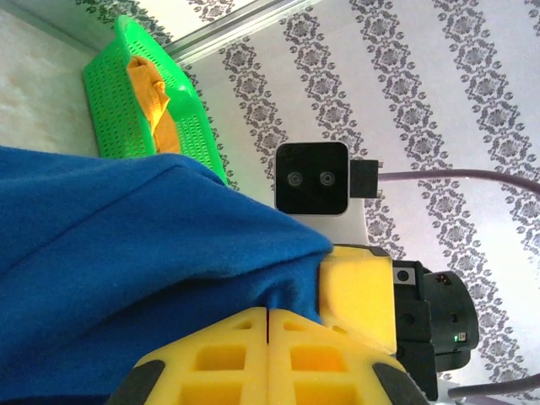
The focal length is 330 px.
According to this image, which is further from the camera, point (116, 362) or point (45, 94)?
point (45, 94)

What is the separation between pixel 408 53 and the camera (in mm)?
612

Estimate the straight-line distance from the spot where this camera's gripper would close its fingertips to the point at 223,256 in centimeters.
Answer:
2.4

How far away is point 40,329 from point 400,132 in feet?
2.145

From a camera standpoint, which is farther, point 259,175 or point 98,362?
point 259,175

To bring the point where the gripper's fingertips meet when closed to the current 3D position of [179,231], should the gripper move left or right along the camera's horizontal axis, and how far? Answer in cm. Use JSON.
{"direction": "left", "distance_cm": 2.5}

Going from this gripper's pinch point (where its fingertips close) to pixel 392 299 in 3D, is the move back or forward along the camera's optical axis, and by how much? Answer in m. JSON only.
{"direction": "forward", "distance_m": 0.019}

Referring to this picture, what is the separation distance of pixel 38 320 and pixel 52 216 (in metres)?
0.026

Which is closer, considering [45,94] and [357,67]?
[45,94]

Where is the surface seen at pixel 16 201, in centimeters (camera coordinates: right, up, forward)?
(-6.4, 0.1, 8.5)

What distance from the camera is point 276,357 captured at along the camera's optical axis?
0.216ft

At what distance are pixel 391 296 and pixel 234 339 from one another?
0.210 ft

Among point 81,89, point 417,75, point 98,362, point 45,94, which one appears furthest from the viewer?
point 417,75

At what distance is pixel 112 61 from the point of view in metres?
0.446

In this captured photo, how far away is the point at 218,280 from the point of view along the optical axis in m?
0.092

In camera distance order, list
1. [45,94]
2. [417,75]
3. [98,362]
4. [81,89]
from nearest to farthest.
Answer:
[98,362]
[45,94]
[81,89]
[417,75]

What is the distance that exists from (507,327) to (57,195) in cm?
78.0

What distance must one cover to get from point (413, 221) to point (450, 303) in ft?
1.452

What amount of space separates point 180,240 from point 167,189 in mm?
17

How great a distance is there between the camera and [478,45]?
23.21 inches

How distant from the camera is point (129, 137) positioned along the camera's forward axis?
1.371ft

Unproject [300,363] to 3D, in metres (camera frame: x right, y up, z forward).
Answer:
(0.008, -0.035, 0.073)

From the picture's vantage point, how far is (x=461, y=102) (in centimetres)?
60.3

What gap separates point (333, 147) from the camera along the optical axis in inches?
7.35

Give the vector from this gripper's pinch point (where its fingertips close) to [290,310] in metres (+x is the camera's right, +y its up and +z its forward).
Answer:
(0.007, 0.004, 0.001)

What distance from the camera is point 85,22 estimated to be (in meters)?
0.511

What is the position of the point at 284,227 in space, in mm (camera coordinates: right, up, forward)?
(6, -7, 104)
